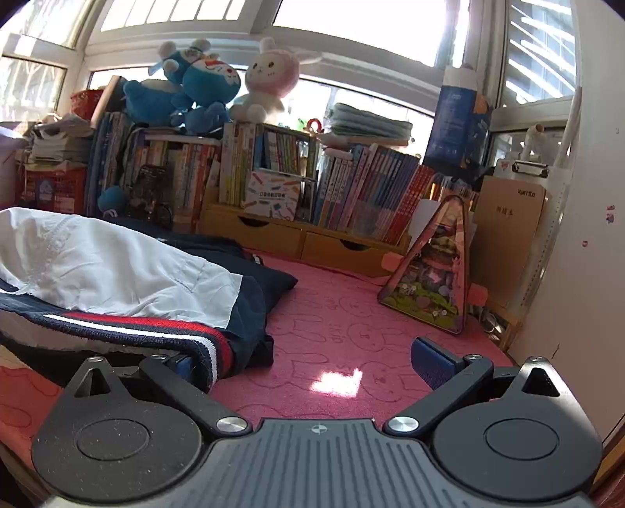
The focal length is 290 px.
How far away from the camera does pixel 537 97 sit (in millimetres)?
516

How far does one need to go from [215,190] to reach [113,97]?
414 millimetres

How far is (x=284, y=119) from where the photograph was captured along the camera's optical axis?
670 millimetres

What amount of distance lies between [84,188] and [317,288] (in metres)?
0.674

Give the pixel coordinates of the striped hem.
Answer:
(149, 326)

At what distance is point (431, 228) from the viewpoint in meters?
0.489

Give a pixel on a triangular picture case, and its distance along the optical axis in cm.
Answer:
(433, 274), 51.6 cm

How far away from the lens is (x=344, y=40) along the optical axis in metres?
0.662

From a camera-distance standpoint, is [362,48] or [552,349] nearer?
[552,349]

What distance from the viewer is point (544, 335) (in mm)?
398

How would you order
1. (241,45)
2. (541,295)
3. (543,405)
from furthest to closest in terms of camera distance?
(241,45) → (541,295) → (543,405)

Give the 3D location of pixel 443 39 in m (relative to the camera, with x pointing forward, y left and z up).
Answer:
(0.674, -0.411, 0.758)

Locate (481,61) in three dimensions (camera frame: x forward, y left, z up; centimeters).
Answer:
(66.0, -52.4, 67.3)

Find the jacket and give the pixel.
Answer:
(266, 297)

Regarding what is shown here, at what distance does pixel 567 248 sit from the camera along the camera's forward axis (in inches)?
15.00

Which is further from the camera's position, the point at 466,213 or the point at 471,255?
the point at 471,255

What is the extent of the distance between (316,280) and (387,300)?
151mm

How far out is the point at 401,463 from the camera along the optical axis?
44 mm

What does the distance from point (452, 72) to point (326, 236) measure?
1.762 ft

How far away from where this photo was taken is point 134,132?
22.65 inches
